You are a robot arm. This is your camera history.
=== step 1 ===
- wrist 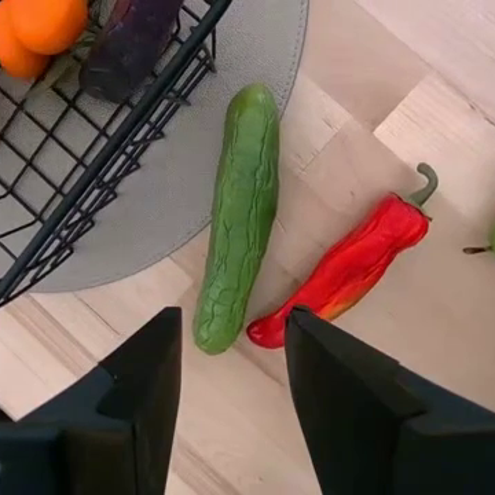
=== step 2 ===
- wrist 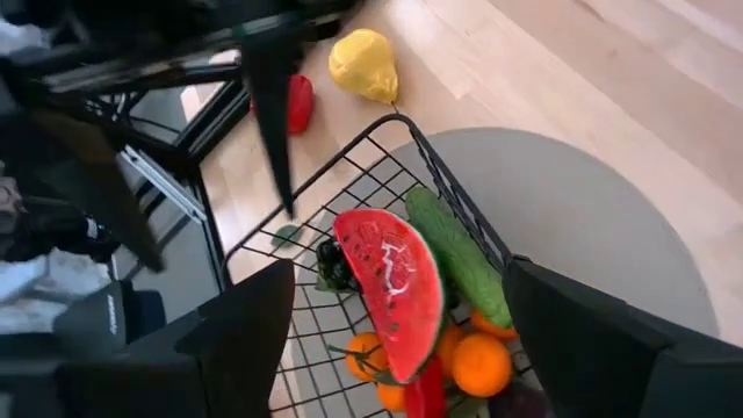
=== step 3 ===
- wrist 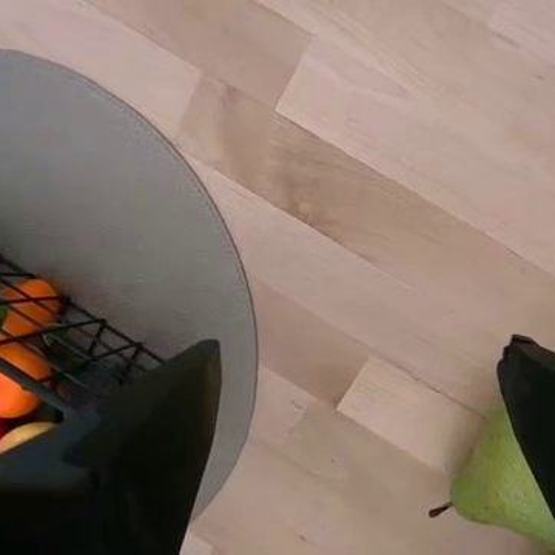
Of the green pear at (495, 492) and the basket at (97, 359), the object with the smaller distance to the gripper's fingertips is the green pear.
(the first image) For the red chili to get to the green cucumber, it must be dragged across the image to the left.
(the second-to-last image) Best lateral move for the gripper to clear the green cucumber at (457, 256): left.
